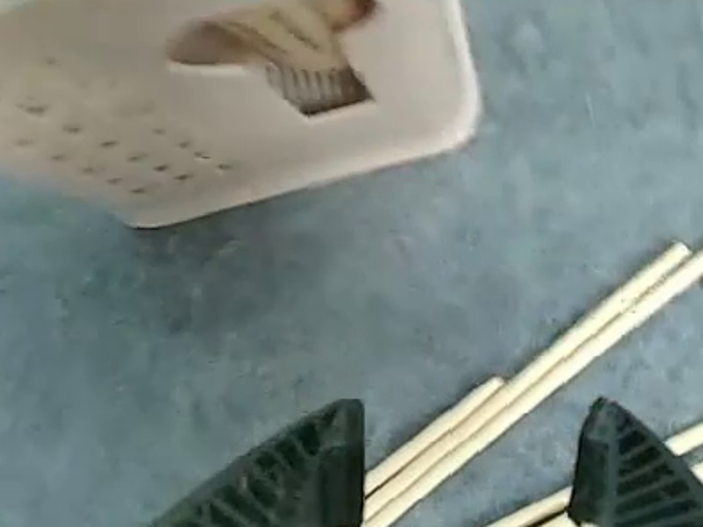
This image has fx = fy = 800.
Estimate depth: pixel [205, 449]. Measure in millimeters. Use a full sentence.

The depth of pixel [205, 449] is 293 mm.

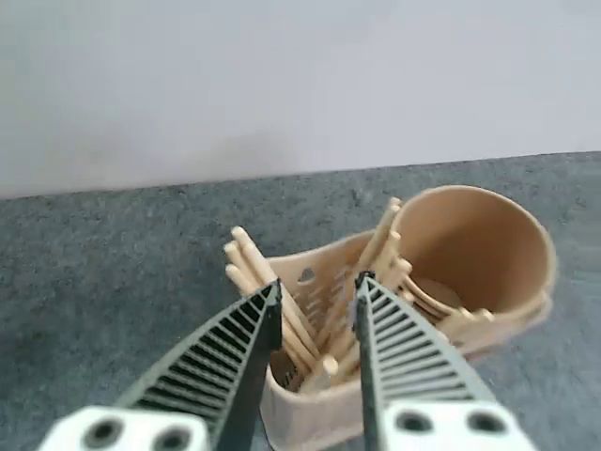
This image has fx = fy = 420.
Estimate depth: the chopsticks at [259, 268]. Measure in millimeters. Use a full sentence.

The depth of the chopsticks at [259, 268] is 195 mm.

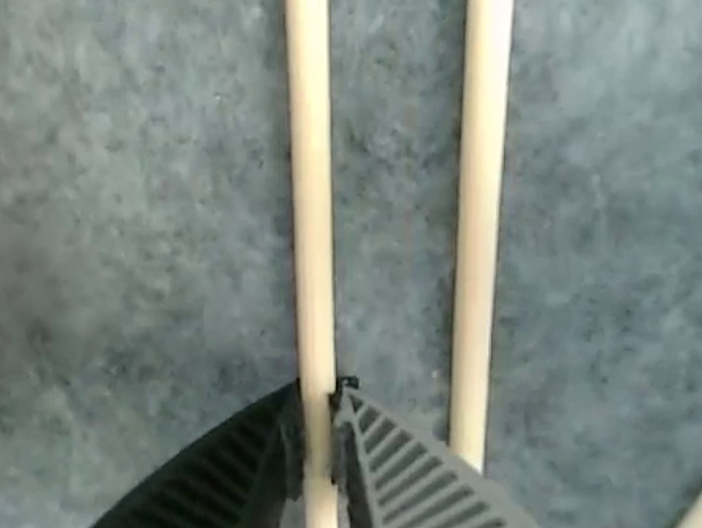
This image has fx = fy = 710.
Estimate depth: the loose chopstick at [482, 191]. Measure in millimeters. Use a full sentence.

The depth of the loose chopstick at [482, 191] is 104 mm.

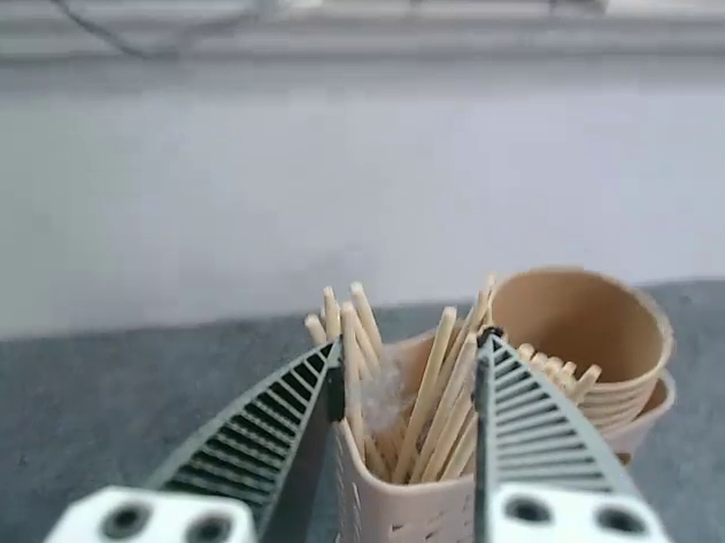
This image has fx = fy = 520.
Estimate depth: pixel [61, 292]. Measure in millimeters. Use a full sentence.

The depth of pixel [61, 292] is 448 mm.

